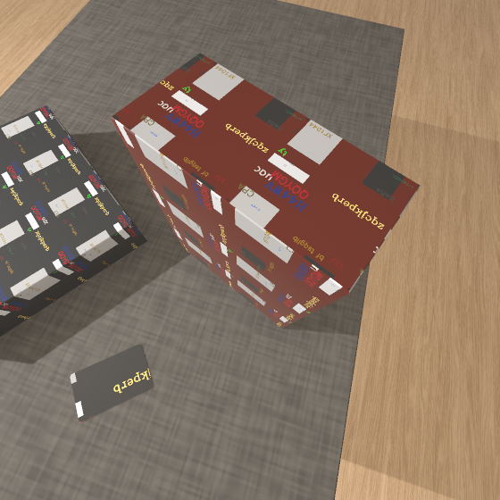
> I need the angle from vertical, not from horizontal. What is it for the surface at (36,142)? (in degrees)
90°
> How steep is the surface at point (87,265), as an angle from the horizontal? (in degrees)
90°
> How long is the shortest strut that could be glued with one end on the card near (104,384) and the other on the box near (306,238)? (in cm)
13 cm
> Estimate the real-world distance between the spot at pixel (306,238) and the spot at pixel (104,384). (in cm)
31 cm
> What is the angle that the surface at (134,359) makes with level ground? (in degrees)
0°
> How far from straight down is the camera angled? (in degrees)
21°
